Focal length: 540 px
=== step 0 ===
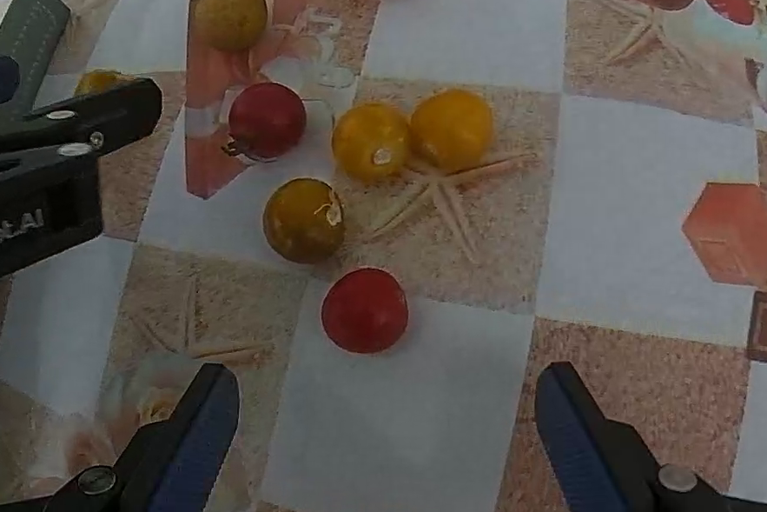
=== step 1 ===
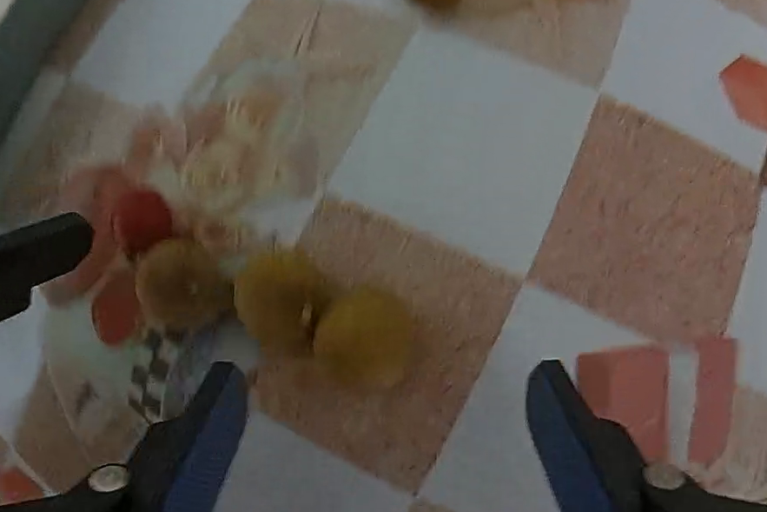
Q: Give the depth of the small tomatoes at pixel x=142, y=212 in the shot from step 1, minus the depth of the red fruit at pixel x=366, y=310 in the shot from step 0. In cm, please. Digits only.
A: 2.0
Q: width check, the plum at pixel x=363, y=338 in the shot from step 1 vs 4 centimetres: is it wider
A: No
